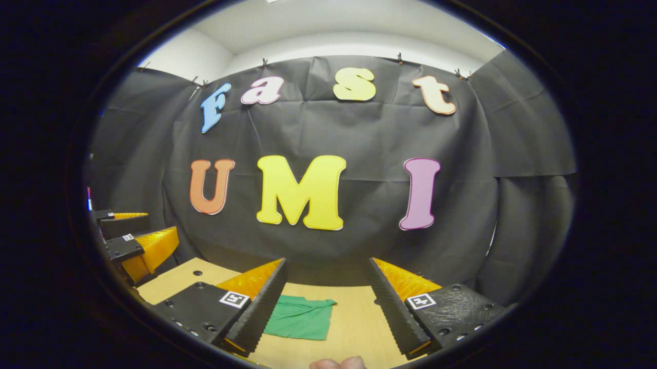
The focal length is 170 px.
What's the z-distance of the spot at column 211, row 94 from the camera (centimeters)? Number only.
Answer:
63.6
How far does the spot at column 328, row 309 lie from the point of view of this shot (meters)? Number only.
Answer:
0.468
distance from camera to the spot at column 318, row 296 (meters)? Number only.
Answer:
0.564
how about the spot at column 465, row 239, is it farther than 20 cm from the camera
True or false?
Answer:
true
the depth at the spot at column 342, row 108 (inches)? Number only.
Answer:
23.8
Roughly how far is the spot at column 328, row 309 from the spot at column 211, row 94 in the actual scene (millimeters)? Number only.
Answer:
1415
